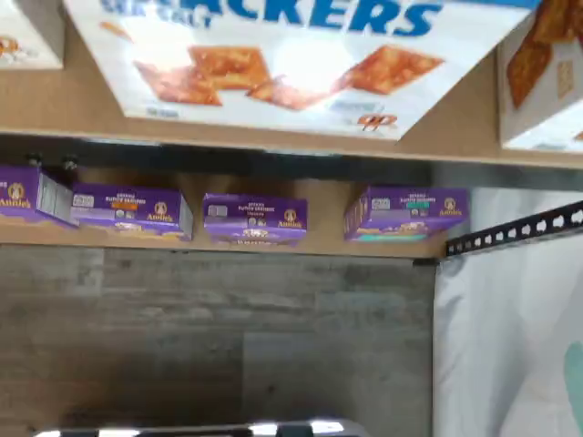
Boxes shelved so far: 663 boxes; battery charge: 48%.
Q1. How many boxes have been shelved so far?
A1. So far, 663 boxes have been shelved.

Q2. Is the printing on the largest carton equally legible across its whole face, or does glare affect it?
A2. Bright glare washes out parts of the largest carton's printed face.

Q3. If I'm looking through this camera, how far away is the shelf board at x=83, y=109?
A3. Its depth is about 276 mm.

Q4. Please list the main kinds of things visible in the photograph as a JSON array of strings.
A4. ["cracker cartons", "small purple boxes", "shelves", "wood-look plank floor", "black perforated metal strip", "white sheet-like material"]

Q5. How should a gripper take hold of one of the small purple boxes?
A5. It should grip the box gently by its opposite sides, so that the carton is not crushed or its neighbours knocked.

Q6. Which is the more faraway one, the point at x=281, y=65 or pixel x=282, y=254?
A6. I'd go with pixel x=282, y=254.

